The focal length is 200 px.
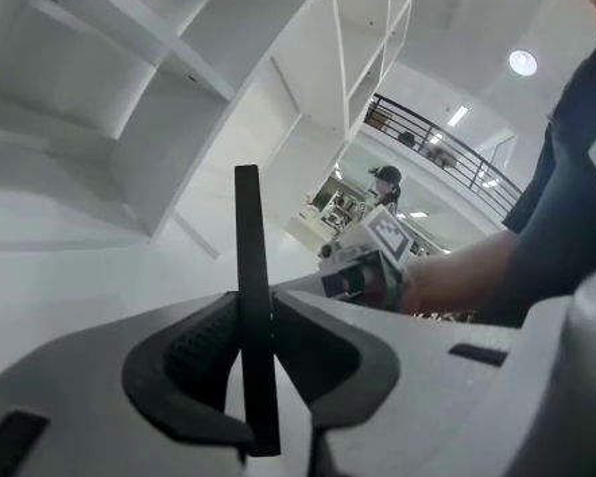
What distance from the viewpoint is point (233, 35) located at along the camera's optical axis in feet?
0.650

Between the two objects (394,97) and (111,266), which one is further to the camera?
(394,97)

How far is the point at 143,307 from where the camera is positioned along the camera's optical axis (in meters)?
0.189

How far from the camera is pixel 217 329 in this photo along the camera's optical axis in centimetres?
8.4

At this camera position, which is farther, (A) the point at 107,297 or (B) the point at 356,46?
(B) the point at 356,46

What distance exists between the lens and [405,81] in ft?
12.381

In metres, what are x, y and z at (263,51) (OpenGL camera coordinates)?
(-0.035, 0.243, -0.194)

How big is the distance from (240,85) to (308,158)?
28.02 inches

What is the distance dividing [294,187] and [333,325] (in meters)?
0.885

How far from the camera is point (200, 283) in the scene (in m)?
0.293

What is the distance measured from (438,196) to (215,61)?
183.53 inches

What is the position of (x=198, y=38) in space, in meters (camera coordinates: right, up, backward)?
(-0.155, 0.335, -0.211)

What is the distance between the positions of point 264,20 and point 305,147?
0.710 m

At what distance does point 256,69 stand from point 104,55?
11.42 inches

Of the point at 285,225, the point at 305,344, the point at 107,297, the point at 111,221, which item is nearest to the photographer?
the point at 305,344

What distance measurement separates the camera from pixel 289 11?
178 mm

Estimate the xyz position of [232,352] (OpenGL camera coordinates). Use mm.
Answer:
(-32, -62, -101)

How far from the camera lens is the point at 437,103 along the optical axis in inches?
149.62

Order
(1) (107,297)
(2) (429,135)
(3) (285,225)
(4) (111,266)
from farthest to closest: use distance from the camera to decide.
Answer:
1. (2) (429,135)
2. (3) (285,225)
3. (4) (111,266)
4. (1) (107,297)

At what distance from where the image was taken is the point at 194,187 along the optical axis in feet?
1.930

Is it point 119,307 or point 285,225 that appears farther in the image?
point 285,225

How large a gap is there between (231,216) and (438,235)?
19.472 ft

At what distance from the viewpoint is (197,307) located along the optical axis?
8.2 centimetres
